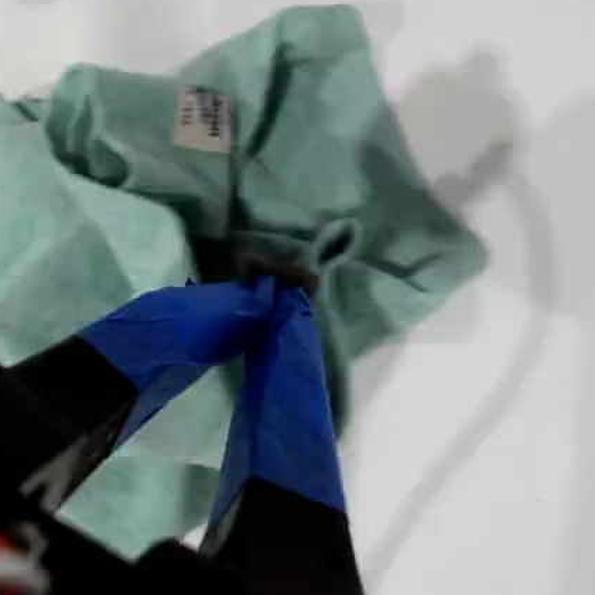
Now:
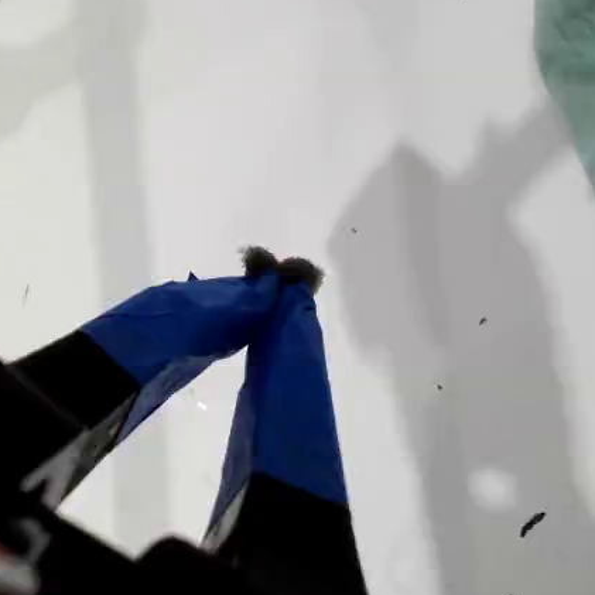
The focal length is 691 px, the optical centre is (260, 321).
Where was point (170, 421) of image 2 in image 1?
out of view
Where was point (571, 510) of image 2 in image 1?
out of view
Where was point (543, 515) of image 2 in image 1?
out of view
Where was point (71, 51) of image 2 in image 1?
out of view
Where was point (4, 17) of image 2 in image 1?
out of view
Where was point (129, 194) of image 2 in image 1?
out of view
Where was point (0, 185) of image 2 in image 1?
out of view
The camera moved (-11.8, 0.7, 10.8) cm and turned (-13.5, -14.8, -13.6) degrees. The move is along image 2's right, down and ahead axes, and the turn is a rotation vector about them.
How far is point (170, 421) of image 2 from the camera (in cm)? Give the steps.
Same point in image 1: out of view, so can't triangulate
Depth ≈ 31.1 cm
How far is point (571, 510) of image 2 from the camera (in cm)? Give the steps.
Same point in image 1: out of view, so can't triangulate
Depth ≈ 23.2 cm
